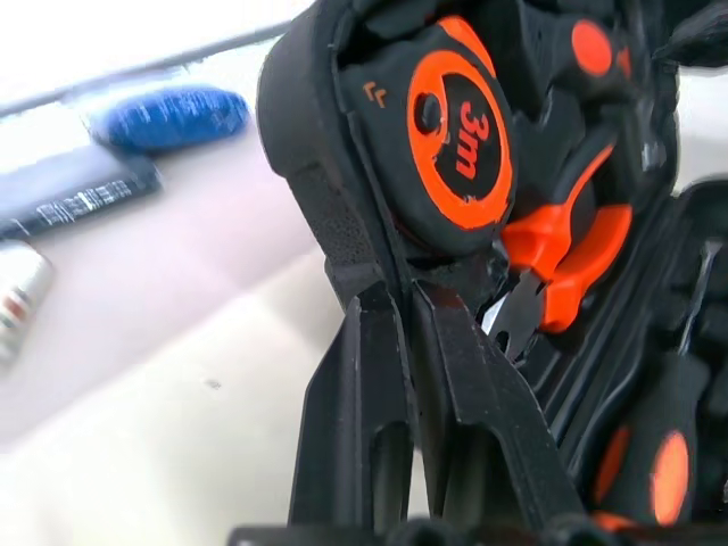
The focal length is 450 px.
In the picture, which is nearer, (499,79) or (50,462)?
(499,79)

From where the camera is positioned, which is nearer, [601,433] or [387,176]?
[387,176]

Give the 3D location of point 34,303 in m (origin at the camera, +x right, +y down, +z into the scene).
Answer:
(-0.202, 0.017, 0.271)

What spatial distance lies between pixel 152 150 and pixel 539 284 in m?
0.381

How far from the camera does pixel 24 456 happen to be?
19.2 centimetres

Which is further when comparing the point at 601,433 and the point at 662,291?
the point at 662,291

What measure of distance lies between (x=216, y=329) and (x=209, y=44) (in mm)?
616

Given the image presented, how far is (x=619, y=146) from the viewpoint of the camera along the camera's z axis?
170 millimetres

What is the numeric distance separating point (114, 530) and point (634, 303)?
20.6 cm

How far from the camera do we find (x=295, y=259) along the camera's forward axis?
0.856 ft

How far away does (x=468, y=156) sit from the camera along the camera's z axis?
111 mm

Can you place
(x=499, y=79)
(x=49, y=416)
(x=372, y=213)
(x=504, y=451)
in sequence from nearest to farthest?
1. (x=504, y=451)
2. (x=372, y=213)
3. (x=499, y=79)
4. (x=49, y=416)

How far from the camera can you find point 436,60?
0.105 m

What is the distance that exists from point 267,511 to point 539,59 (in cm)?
17.1

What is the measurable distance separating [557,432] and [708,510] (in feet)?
0.162

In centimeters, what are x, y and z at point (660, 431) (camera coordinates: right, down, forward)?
(9.1, 4.8, 13.6)

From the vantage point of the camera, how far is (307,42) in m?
0.085

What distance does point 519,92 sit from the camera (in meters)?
0.137

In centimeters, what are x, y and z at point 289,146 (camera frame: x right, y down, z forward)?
(-1.6, -2.8, 9.7)

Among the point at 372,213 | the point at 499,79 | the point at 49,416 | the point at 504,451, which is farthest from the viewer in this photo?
the point at 49,416

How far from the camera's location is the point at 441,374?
0.215 feet

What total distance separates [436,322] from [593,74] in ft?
0.404

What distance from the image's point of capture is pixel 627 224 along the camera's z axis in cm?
17.7
